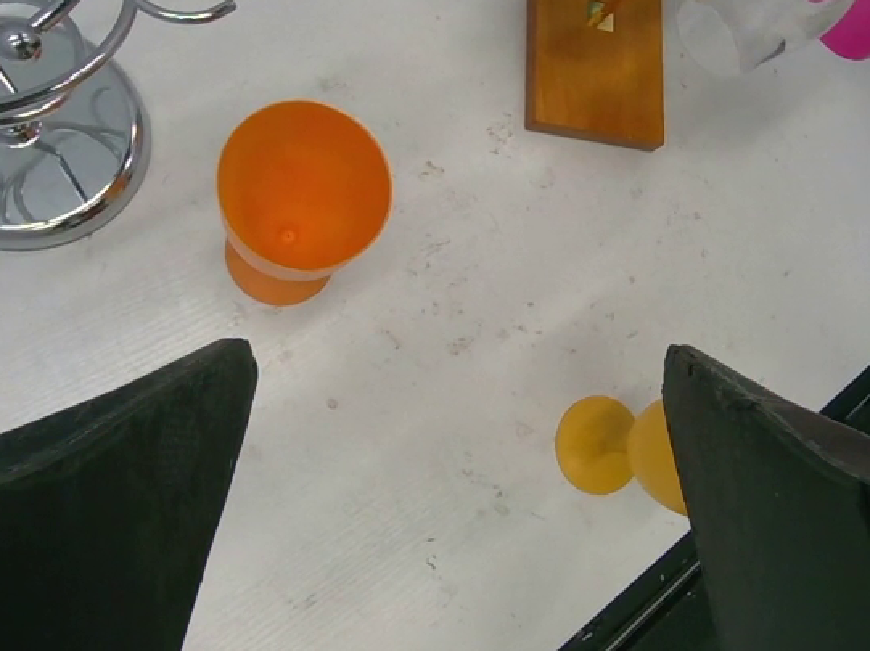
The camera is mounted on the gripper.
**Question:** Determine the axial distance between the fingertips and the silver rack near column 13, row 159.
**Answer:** 237mm ahead.

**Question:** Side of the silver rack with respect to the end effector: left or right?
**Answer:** Left!

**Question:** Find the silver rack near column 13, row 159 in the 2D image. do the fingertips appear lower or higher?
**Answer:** The fingertips are lower in the 2D image.

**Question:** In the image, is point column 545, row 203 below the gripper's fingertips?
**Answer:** No.

